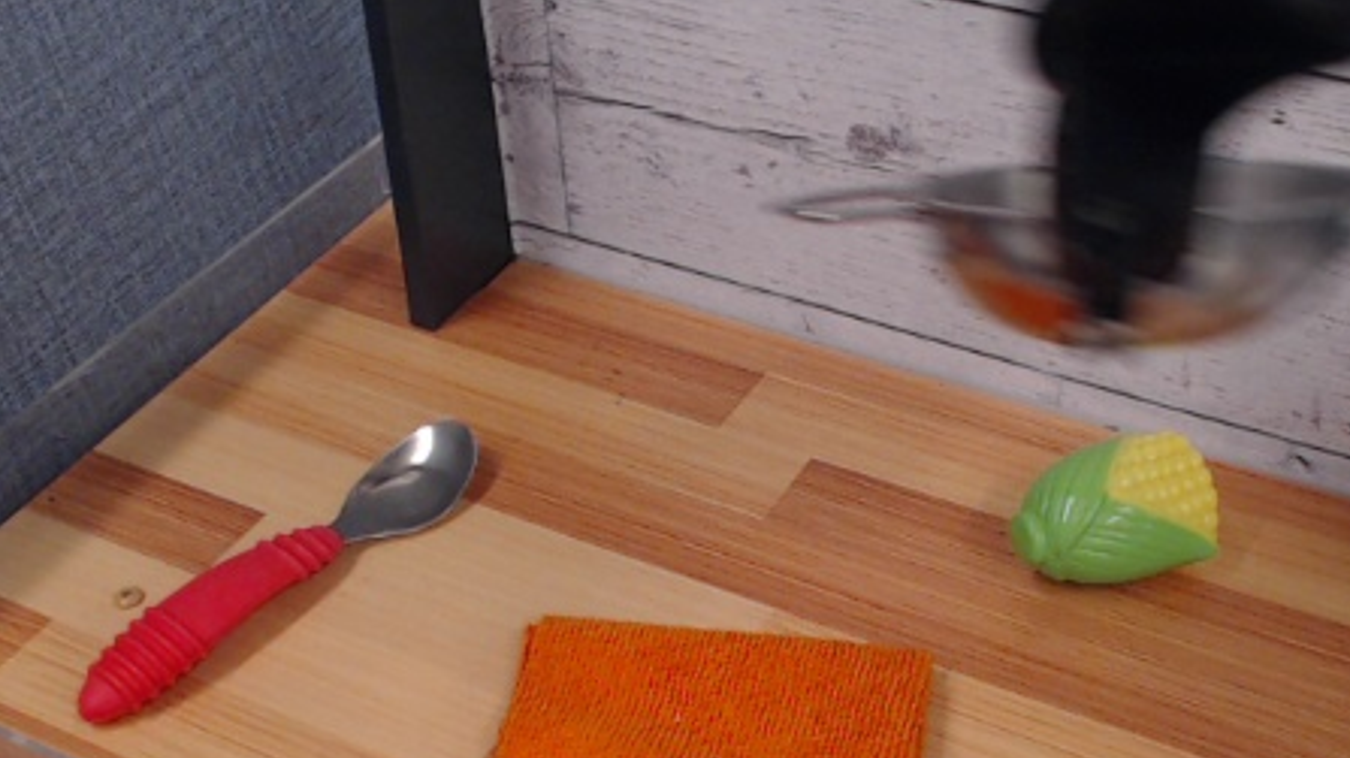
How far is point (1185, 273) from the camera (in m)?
0.327
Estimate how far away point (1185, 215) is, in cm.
30.3
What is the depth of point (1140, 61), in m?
0.277
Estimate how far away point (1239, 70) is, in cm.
27.3
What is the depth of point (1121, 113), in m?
0.273
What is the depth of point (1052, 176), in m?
0.298
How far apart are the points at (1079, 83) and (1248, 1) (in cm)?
2.7
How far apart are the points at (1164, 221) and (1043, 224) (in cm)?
2.0
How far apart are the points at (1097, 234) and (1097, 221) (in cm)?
0.2
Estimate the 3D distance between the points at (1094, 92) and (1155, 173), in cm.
1.8
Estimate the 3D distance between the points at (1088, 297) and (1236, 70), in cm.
3.9
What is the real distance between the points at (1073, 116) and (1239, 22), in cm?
2.7
